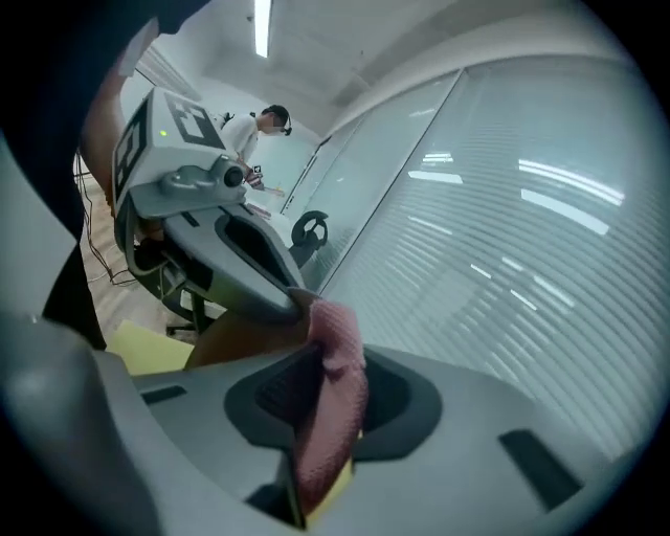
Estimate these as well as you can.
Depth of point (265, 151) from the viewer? Looks like 2.567m.
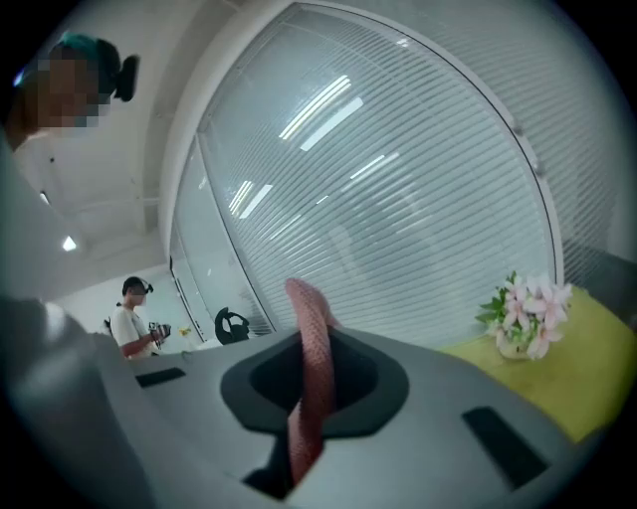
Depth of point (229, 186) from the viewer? Looks like 0.634m.
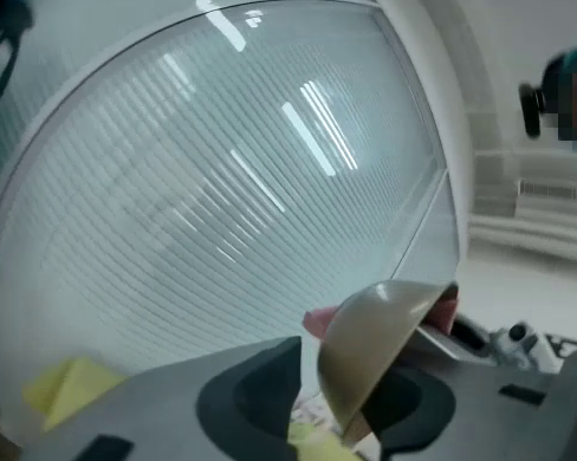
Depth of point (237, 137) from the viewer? Looks like 0.372m.
